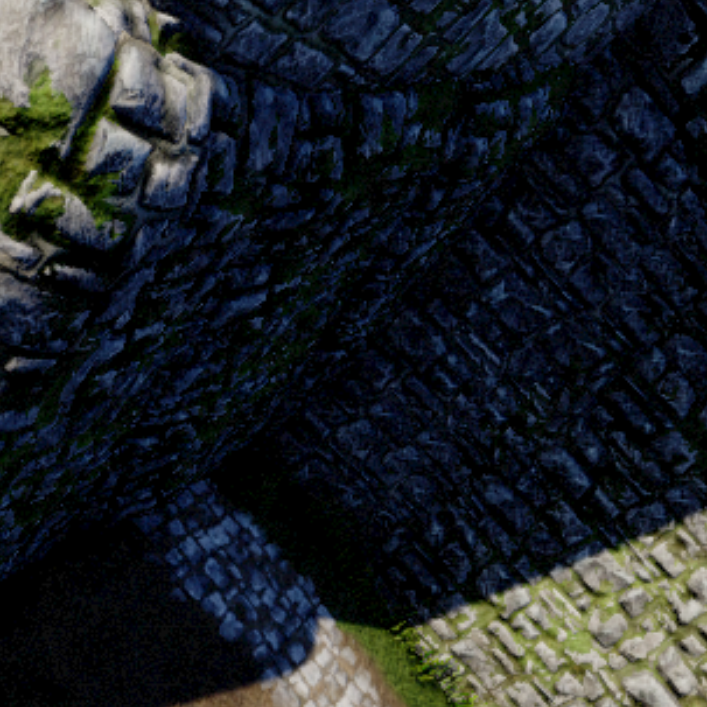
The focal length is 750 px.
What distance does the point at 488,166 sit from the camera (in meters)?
8.38

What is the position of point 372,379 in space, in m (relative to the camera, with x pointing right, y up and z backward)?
(0.25, -0.44, -10.78)

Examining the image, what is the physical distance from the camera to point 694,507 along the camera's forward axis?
34.3 feet

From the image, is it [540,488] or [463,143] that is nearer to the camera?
[463,143]

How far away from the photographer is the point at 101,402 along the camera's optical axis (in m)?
5.40

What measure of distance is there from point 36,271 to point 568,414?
8.79 m

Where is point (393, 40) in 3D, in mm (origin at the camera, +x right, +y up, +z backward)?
(247, 2025, -5447)

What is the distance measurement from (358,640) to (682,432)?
5333 millimetres

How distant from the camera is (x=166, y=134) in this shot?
11.3 feet

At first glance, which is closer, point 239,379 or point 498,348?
point 239,379

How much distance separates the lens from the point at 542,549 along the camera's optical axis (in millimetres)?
10820

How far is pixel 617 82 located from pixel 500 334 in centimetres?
335

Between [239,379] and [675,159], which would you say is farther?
[675,159]

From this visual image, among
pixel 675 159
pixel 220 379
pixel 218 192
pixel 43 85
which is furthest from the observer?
pixel 675 159

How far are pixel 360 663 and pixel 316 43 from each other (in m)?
7.96

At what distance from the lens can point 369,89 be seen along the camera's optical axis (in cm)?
591

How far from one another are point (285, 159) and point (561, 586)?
827 centimetres

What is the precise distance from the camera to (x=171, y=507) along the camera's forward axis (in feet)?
29.1

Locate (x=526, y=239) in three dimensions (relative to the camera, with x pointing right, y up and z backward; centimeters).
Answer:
(226, 141, -1042)

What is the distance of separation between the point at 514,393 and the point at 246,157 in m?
7.18

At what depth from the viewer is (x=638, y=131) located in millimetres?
10092

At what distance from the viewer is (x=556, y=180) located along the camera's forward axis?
10.3m

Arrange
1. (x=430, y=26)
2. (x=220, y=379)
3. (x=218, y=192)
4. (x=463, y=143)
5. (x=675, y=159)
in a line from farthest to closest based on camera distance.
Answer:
1. (x=675, y=159)
2. (x=463, y=143)
3. (x=220, y=379)
4. (x=430, y=26)
5. (x=218, y=192)
